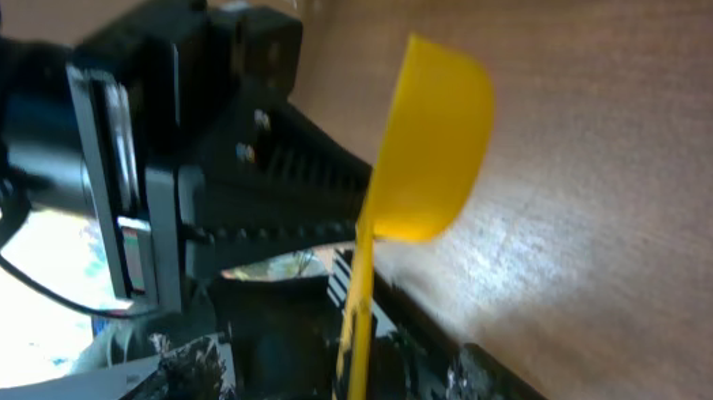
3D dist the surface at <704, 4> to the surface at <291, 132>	19.6 centimeters
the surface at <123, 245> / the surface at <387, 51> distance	39.7 centimeters
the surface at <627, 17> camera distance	23.6 centimeters
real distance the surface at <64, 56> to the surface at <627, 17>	26.1 centimeters
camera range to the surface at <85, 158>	11.9 centimeters
